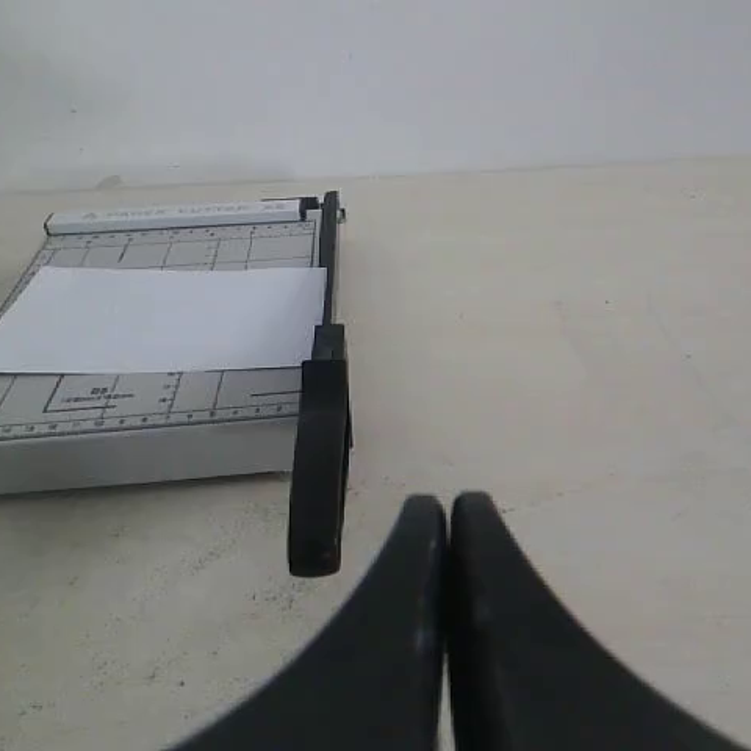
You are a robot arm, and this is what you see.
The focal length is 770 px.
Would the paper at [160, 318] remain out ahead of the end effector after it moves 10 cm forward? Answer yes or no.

yes

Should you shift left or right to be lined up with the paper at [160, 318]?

left

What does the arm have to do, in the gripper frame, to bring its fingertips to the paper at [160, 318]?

left by 15.7 cm, down by 6.5 cm and forward by 30.6 cm

